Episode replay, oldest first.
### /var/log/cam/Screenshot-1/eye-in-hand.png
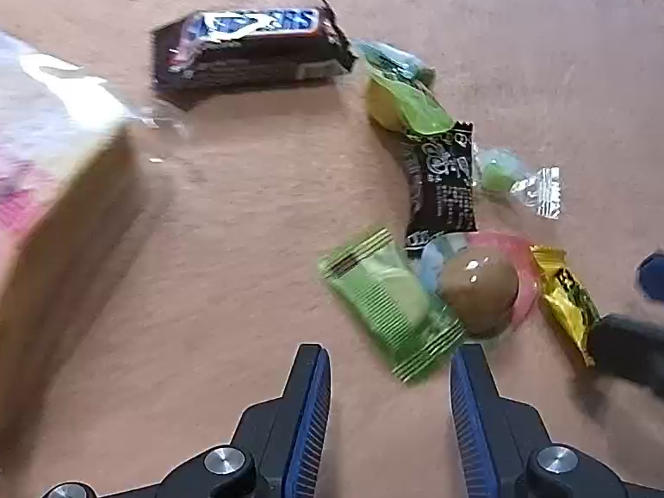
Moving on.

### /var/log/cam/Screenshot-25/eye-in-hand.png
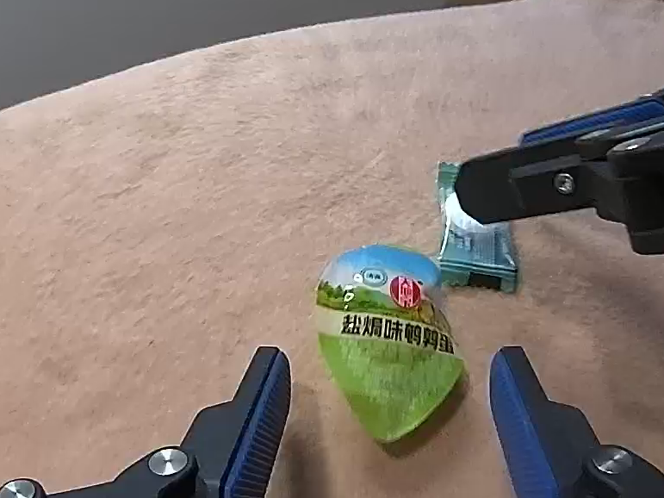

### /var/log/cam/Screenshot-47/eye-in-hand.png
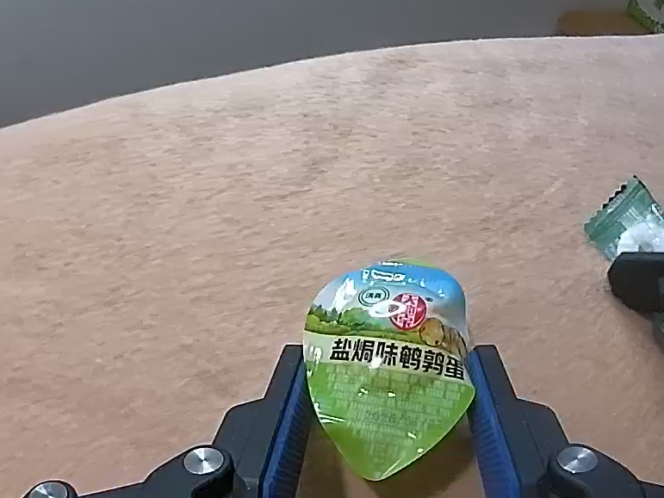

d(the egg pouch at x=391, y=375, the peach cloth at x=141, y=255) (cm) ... 9.1
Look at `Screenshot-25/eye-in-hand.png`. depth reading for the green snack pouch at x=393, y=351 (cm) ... 12.2
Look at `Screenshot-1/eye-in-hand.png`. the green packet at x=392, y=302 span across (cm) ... 2.2
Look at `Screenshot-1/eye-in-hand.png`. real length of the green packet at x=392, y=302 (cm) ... 4.7
